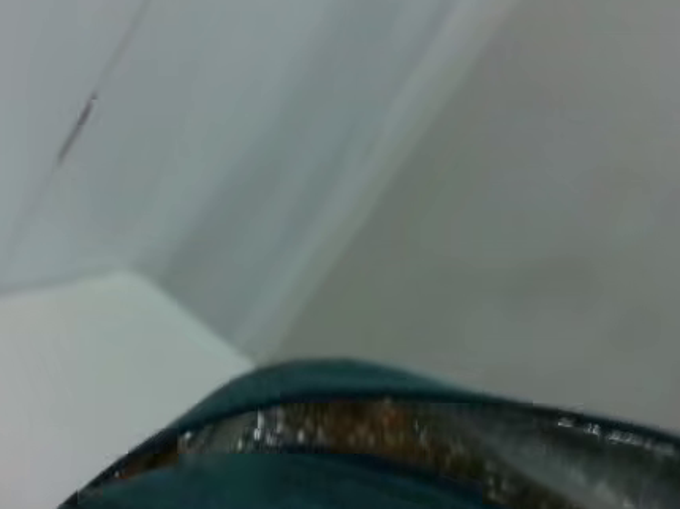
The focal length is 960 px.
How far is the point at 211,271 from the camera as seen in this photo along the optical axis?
1.04 m

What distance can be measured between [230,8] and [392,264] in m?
1.14

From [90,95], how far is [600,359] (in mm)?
1348

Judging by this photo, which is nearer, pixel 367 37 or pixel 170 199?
pixel 170 199

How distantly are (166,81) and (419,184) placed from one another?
3.700 ft

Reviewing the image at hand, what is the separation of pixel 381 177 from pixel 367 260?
20.2cm

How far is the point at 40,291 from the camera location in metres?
0.68

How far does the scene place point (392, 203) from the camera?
175.6cm

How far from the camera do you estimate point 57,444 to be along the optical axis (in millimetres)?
535

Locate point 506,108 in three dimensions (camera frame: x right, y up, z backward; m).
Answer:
(0.286, 0.252, -1.703)

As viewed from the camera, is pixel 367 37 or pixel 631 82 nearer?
pixel 367 37

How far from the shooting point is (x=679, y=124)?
1.67m

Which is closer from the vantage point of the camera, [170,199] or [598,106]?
[170,199]

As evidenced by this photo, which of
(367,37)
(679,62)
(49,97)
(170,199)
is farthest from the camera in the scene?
(679,62)

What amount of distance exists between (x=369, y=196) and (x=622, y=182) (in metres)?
0.43

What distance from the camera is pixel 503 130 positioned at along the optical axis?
5.609 ft

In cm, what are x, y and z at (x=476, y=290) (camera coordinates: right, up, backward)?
(24.6, -6.5, -176.0)

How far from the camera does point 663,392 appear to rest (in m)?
1.73

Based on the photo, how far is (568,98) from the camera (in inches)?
66.38

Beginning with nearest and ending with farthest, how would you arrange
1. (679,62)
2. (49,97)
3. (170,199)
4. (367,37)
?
1. (49,97)
2. (170,199)
3. (367,37)
4. (679,62)

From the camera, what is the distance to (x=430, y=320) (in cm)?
178.2

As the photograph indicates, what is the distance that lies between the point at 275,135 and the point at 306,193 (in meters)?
0.27

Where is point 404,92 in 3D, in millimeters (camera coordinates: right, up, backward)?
(85, 218, -1311)
